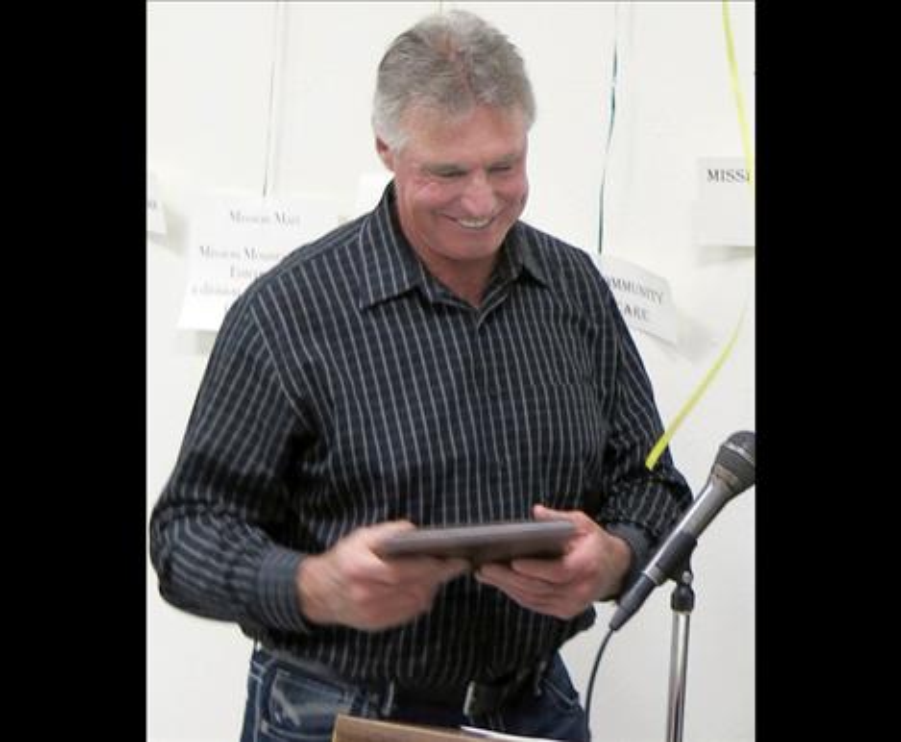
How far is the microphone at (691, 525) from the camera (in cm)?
281.7
